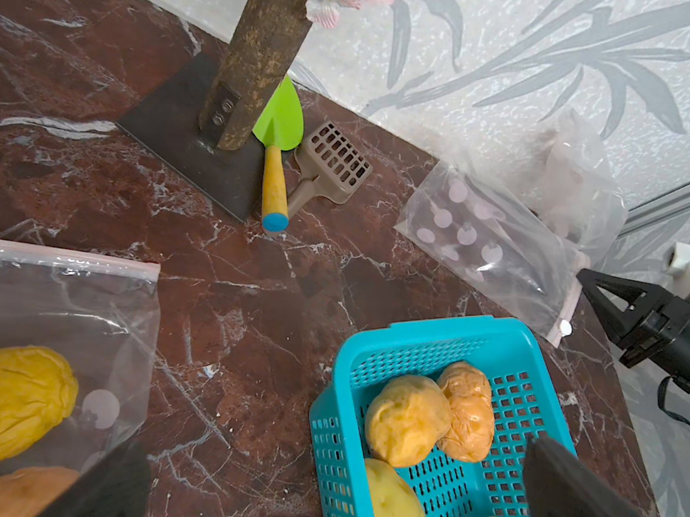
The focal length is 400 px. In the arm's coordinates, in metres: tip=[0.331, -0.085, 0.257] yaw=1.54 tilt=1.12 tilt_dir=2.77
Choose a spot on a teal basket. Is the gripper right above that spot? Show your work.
Teal basket: at (462, 492)
Where the gripper would land: (135, 481)
Offset right in the picture ≈ 0.321 m
Offset up in the picture ≈ -0.008 m
Picture right, in the arm's axes = (cos(yaw), sin(yaw)) = (cos(1.54), sin(1.54)) = (0.031, 1.000)
Picture up, in the arm's axes = (-sin(yaw), cos(yaw)) = (-1.000, 0.031)
Move = offset right × picture right + offset up × picture up = 0.321 × (0.031, 1.000) + (-0.008) × (-1.000, 0.031) = (0.018, 0.321) m
New position = tip + move = (0.331, -0.085) + (0.018, 0.321) = (0.349, 0.236) m
Length of the move = √(0.018² + 0.321²) = 0.322 m
Lined up (within 0.02 m)? 0.322 ≥ 0.02, so no
